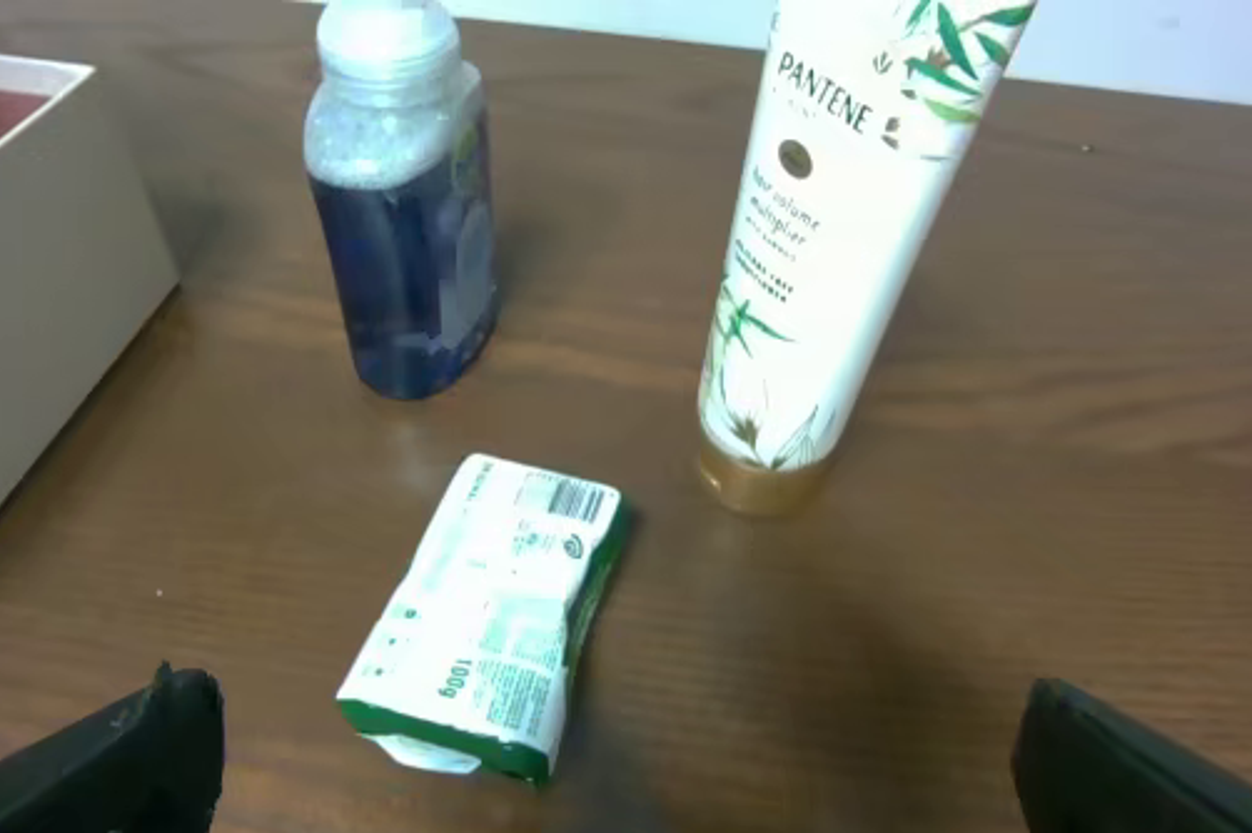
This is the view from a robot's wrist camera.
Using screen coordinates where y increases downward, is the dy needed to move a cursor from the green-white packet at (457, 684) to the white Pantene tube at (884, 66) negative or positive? Negative.
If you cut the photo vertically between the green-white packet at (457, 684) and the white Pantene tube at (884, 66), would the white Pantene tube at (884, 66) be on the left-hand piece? No.
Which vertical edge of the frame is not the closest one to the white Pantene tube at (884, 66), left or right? Left.
